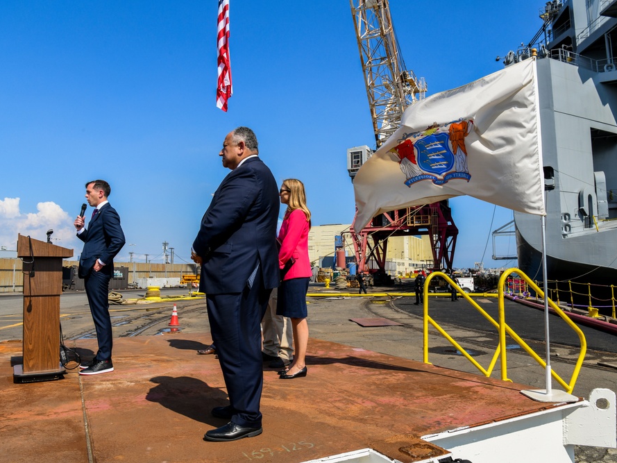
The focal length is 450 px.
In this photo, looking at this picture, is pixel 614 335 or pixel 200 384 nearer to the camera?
pixel 200 384

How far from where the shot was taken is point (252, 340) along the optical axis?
250 centimetres

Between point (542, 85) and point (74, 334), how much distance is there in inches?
799

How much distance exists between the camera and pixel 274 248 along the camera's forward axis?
273 centimetres

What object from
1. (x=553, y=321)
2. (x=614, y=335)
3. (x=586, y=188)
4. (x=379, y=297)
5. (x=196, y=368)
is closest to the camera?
(x=196, y=368)

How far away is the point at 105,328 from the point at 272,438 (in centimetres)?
231

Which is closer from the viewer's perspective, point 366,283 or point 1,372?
point 1,372

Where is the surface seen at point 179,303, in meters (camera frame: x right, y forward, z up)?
(-5.75, 19.78, -3.21)

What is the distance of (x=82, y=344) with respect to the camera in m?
5.59

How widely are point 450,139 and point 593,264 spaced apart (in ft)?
52.9

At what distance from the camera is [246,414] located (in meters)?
2.34

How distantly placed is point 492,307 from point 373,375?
13818 millimetres

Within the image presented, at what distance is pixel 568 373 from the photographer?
582 cm

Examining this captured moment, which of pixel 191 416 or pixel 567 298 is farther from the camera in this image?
pixel 567 298

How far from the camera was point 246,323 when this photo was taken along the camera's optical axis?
8.22 ft

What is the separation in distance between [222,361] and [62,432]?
2.92 ft

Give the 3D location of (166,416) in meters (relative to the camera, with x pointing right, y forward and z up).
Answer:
(-0.83, 2.61, -1.09)

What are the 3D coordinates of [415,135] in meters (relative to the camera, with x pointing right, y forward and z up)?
(1.04, 4.36, 0.93)

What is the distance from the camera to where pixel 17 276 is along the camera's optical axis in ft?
119

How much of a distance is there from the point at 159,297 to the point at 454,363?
739 inches

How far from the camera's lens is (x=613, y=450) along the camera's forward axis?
337cm

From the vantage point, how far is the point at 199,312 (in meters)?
15.5

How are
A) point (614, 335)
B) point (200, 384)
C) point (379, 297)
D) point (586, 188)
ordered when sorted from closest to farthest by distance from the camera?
point (200, 384) < point (614, 335) < point (586, 188) < point (379, 297)
